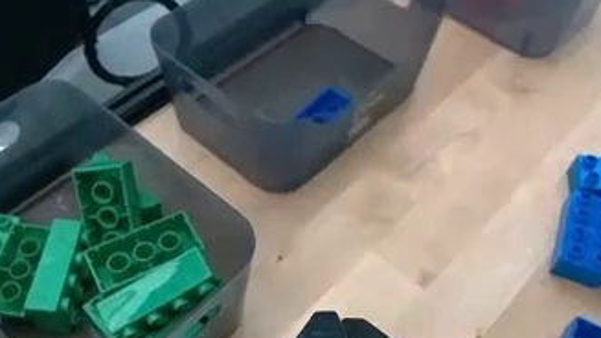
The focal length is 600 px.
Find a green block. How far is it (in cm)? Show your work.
Pixel: (135, 252)
Opposite edges: (92, 274), (192, 226)
Size in the image = sqrt((192 - 92)**2 + (274 - 226)**2) = 111 px
Actual size ~ 6.4 cm
Distance = focal length * actual size / size in the image = 600 * 6.4 / 111 = 34.6 cm
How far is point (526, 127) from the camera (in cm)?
48.1
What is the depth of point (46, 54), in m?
1.591
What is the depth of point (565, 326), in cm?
38.3
